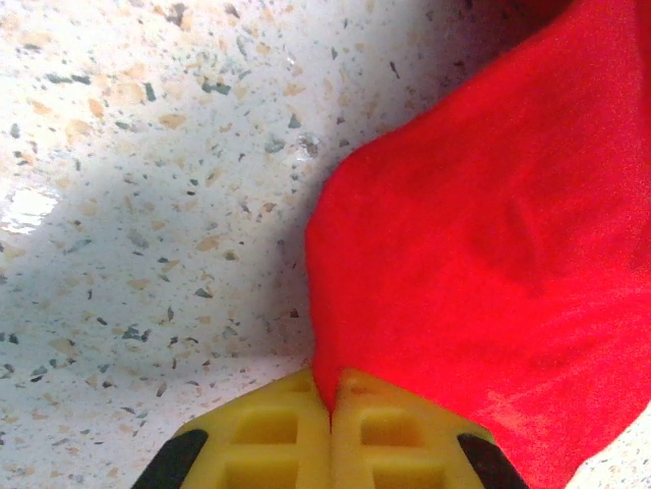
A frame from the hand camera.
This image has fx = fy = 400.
Please report the distance between the lens and point 374,392. Measure in inches.
=> 3.0 inches or so.
Verify: point 604,377 has smaller depth from the camera than point 165,291.
=> no
What's the range from the camera to point 625,374 in inches?
=> About 5.6 inches.
How far away from the viewer does point 245,260 sit in inches?
=> I'd say 3.5 inches.
Tell me the distance from the camera to point 115,285. Measure in inches.
=> It's roughly 3.3 inches from the lens.
